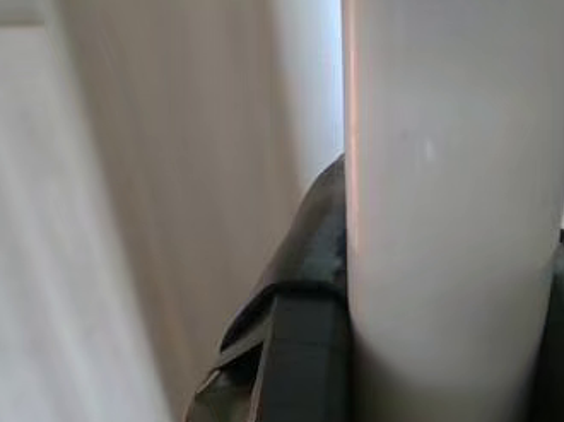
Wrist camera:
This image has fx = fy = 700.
* **z offset the surface at (216,236) from the surface at (24,110):** 21.5 centimetres
* **distance between the white broom handle at (450,134) and the surface at (0,407):** 99.0 centimetres
* **the white broom handle at (450,134) z-depth:** 5.7 centimetres
